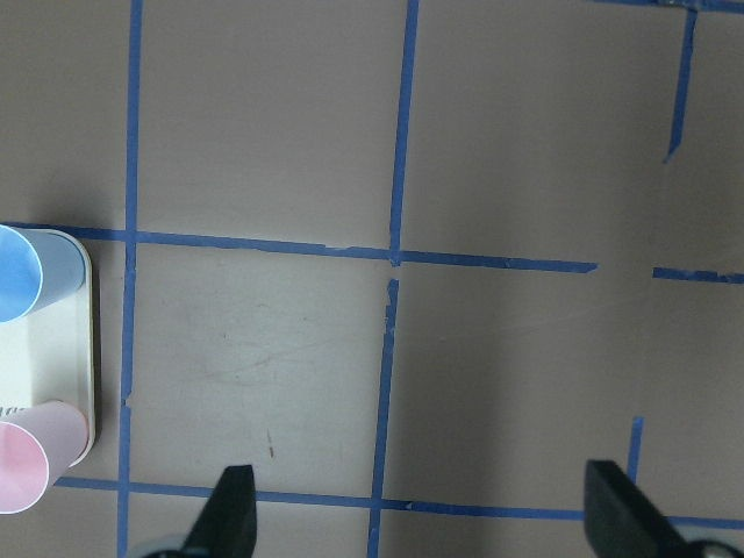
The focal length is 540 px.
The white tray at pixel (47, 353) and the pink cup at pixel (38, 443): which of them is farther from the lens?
It's the white tray.
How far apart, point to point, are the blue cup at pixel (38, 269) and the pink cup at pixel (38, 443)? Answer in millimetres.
Estimated: 135 mm.
